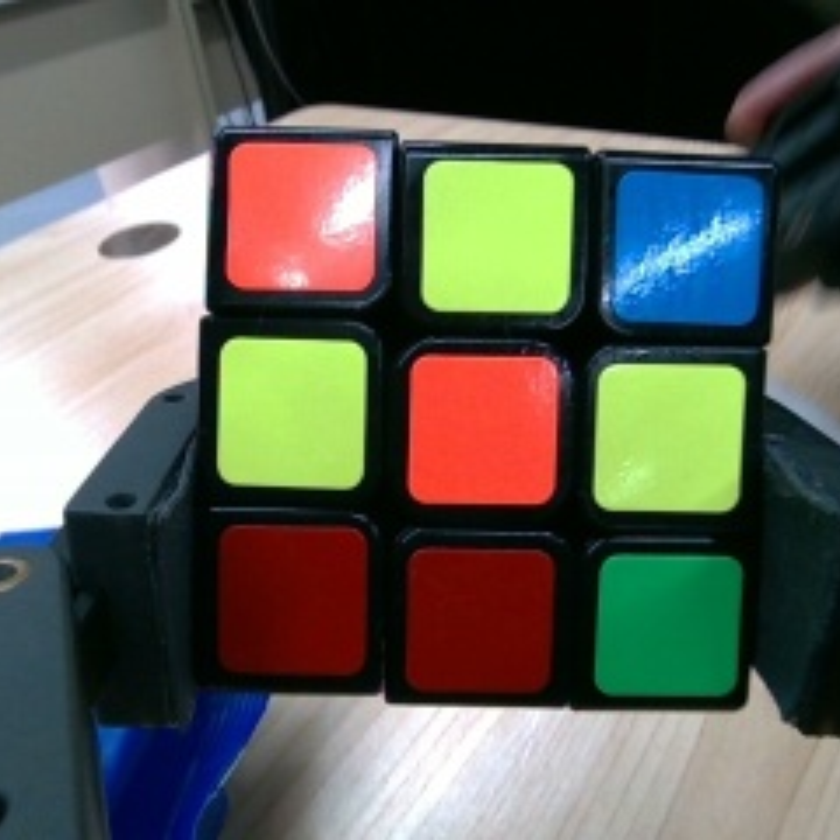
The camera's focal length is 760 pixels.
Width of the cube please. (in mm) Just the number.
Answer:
58
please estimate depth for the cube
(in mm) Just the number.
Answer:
79
